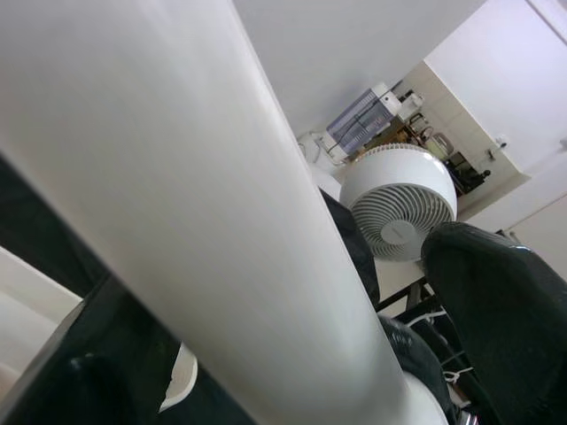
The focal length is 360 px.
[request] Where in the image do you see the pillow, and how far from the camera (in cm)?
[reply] I can't spot any pillow.
